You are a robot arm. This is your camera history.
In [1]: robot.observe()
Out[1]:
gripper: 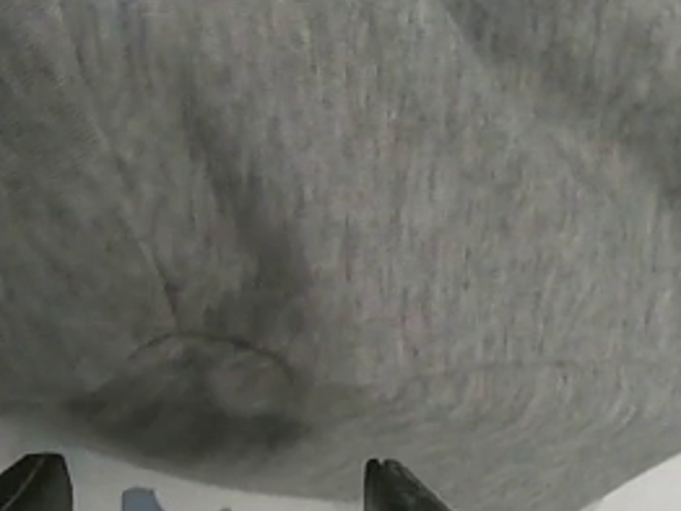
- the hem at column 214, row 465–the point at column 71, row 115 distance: 7.5 centimeters
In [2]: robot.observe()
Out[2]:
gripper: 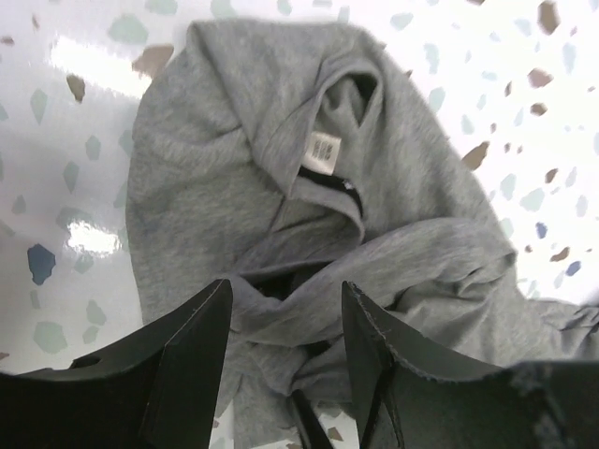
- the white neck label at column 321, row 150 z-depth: 20.0 centimeters
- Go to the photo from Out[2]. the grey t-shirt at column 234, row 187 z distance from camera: 20.6 centimeters
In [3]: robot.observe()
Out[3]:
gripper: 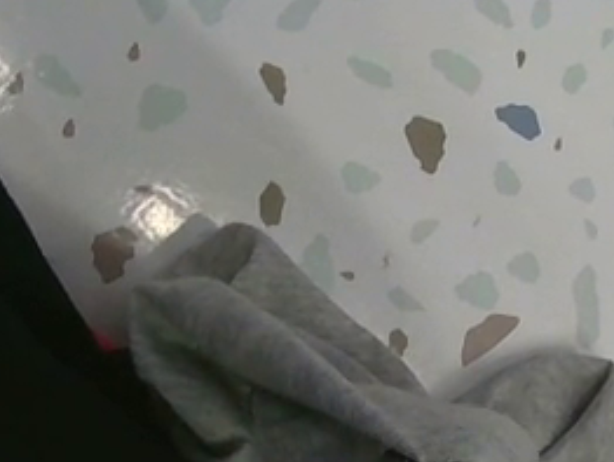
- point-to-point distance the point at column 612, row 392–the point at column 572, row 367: 1.7 centimeters
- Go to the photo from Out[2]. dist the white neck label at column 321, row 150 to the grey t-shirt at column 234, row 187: 5.3 centimeters
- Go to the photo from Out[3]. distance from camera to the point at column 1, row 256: 22.5 centimeters
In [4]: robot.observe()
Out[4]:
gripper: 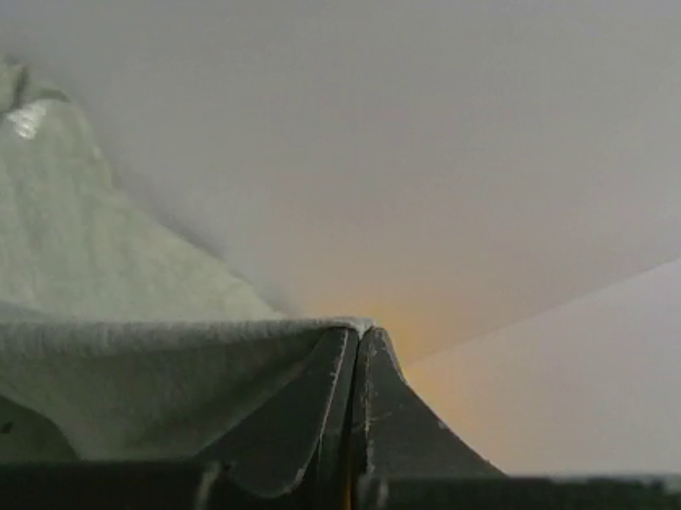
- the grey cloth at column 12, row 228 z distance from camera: 53.0 centimeters
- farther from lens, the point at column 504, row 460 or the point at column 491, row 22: the point at column 504, row 460
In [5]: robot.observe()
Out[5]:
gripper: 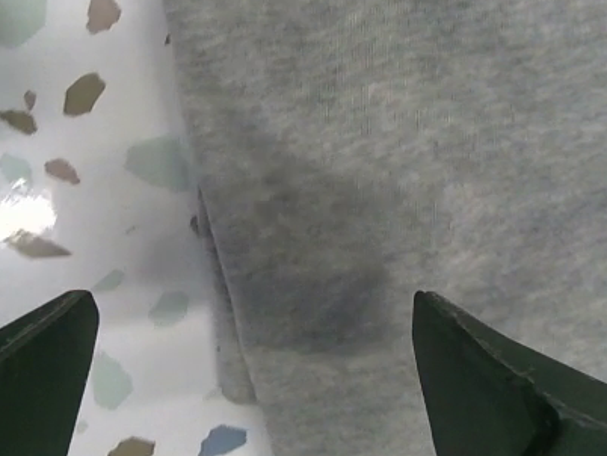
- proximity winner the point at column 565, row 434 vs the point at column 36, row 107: the point at column 565, row 434
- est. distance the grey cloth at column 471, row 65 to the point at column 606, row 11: 3.9 centimeters
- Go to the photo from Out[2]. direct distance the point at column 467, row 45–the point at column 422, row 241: 13.5 centimeters
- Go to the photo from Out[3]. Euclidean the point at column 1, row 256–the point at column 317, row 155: 11.2 centimeters
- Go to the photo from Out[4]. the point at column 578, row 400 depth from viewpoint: 100.4 centimeters
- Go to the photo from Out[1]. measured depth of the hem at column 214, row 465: 17.8 centimeters
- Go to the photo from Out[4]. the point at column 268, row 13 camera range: 52.1 centimeters
